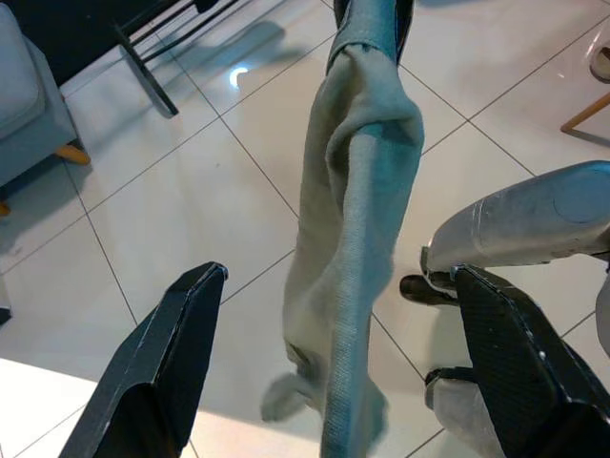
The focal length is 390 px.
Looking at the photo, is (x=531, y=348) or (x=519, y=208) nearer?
(x=531, y=348)

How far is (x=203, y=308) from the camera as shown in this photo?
0.09m

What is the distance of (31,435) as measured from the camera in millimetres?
1026

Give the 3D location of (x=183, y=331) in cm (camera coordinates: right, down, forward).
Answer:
(-2.6, 2.1, 8.0)

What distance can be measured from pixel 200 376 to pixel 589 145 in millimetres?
1220

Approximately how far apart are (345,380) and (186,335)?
4.0 cm

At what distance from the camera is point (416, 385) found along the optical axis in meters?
0.88

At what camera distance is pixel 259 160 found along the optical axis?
1.16m

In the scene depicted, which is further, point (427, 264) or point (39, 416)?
point (39, 416)

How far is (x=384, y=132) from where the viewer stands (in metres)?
0.12

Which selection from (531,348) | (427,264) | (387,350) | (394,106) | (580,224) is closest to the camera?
(531,348)

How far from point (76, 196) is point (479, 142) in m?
1.24

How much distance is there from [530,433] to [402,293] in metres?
0.90

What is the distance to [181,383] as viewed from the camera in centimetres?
7.8

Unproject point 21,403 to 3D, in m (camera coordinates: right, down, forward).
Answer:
(-0.795, 0.480, 1.061)

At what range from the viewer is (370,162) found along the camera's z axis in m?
0.10

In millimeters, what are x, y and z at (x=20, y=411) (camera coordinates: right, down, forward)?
(-791, 500, 1053)

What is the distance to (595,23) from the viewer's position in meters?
1.12

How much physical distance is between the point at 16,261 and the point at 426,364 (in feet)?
4.08

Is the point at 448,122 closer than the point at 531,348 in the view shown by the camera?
No

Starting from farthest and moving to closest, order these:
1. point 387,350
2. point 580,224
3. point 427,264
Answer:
point 387,350 → point 427,264 → point 580,224

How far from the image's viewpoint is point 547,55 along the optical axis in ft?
3.65

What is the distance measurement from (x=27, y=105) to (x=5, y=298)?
0.59 m
